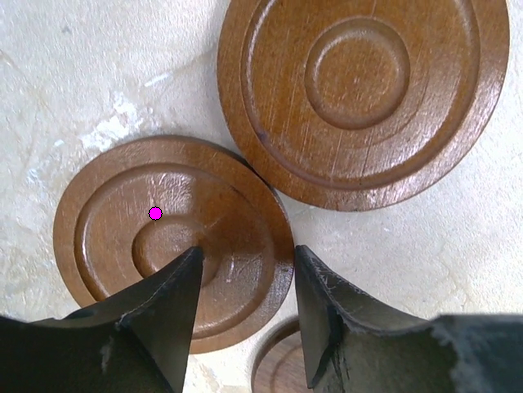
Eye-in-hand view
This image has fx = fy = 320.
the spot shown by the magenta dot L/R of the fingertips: left
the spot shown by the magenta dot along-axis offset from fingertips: 0.9 cm
